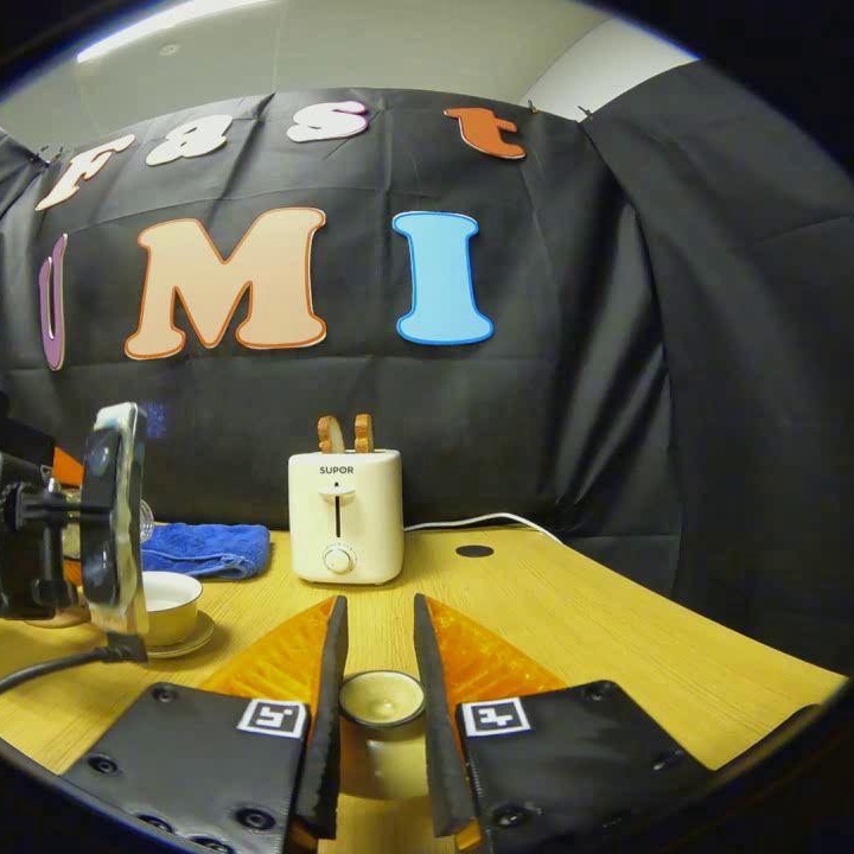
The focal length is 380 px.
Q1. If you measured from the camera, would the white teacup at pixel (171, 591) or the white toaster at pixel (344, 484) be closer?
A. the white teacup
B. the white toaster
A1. A

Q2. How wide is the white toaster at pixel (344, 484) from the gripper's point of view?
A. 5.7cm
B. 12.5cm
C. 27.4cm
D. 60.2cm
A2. B

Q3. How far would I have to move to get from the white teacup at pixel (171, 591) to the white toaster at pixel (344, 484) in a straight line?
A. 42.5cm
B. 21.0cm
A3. B

